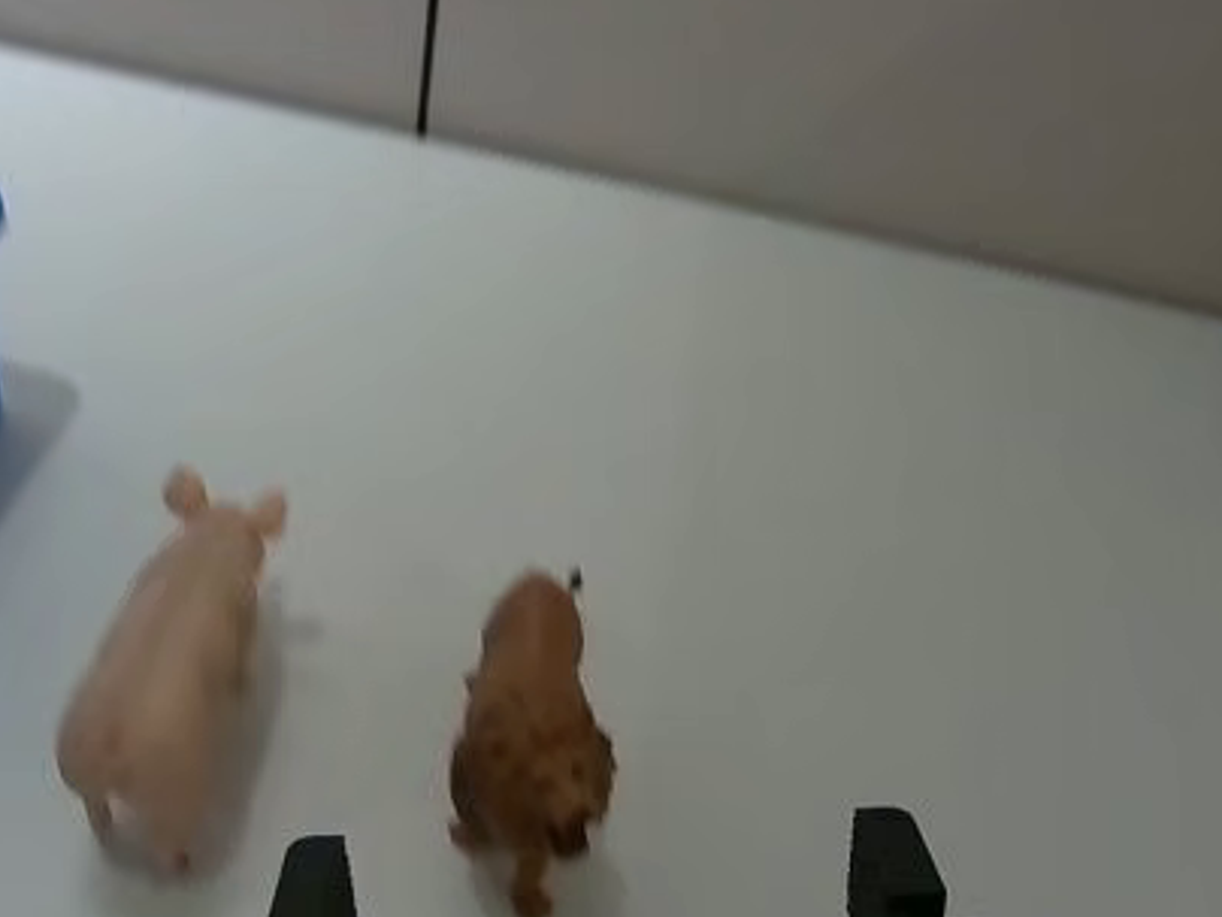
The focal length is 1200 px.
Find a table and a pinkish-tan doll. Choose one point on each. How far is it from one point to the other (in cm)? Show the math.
Table: pixel (966, 528), depth ≈ 38.9 cm
Pinkish-tan doll: pixel (164, 694), depth ≈ 24.3 cm
Offset across the image ≈ 21.6 cm
Depth offset = 38.9 − 24.3 = 14.6 cm
Straight-line distance = √(offset across the image² + depth offset²) = √(21.6² + 14.6²) = 26.1 cm
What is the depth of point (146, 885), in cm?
26.1
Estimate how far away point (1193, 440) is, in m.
0.443
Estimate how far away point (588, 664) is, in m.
0.326
